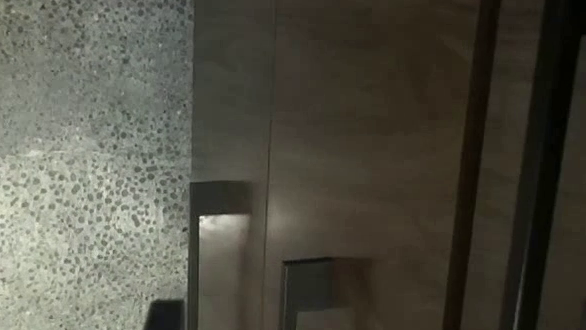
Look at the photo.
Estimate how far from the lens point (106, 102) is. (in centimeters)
92.3
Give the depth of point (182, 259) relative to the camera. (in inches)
39.4
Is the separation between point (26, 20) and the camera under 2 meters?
yes
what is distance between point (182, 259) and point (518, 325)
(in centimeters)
76.8
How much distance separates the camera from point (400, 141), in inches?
16.1
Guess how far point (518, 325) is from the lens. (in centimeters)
27.3
